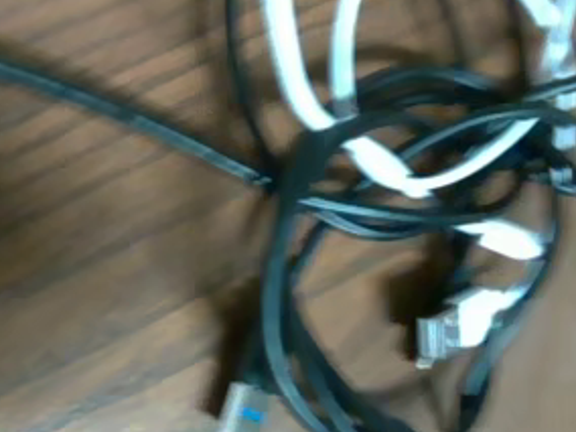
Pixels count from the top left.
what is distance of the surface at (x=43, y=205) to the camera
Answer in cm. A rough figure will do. Roughly 15 cm.
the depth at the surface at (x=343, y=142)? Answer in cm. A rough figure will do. That's 17 cm.
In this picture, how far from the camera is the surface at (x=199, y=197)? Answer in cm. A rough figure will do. 17 cm.
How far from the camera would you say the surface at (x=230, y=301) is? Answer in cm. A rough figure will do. Depth: 17 cm.
